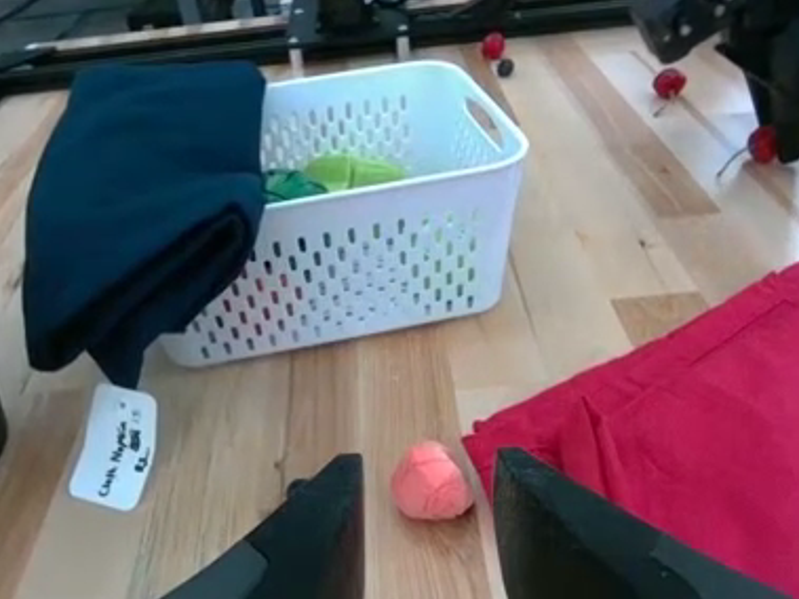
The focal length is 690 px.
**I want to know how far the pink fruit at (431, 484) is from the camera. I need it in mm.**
The camera is 255 mm from the pink fruit at (431, 484).

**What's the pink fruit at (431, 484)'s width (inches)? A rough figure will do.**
Looks like 1 in.

